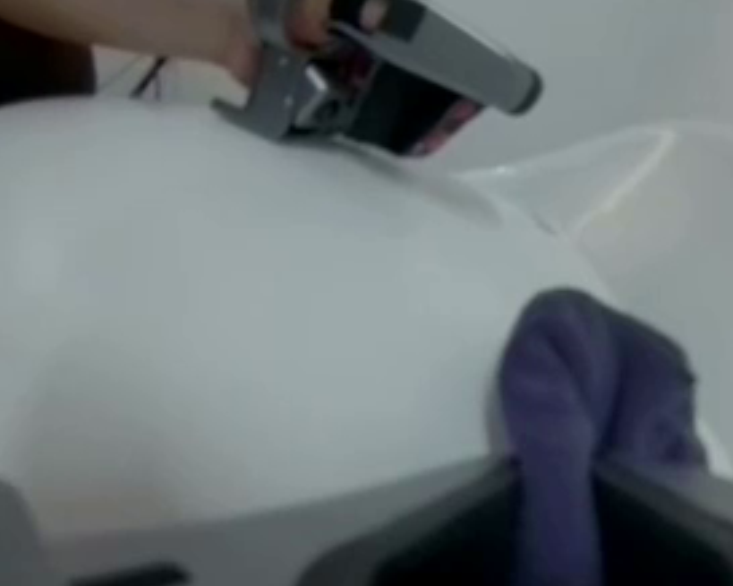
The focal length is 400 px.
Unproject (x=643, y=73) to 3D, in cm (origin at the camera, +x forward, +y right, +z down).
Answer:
(64.0, 53.9, -47.4)

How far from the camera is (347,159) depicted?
0.874ft

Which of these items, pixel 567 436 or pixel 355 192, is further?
pixel 355 192

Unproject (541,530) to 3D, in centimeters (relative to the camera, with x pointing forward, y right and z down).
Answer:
(8.7, 3.8, 6.0)

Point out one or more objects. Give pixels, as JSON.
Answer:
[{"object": "cloth", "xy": [589, 377]}, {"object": "lid", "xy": [143, 307]}]

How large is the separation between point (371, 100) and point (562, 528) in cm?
23.9

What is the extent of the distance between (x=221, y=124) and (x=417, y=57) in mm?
126

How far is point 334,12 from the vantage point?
0.186 metres

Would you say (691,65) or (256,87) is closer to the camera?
(256,87)

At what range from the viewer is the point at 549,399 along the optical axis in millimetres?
98

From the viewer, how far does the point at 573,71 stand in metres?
0.673

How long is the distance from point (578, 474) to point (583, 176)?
341mm

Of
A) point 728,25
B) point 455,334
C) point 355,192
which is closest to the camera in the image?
point 455,334

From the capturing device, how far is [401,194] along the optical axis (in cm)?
25.4

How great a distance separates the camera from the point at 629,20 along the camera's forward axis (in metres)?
0.592

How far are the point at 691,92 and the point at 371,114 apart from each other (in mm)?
755

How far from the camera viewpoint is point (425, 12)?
0.165 metres

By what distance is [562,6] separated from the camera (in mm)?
610
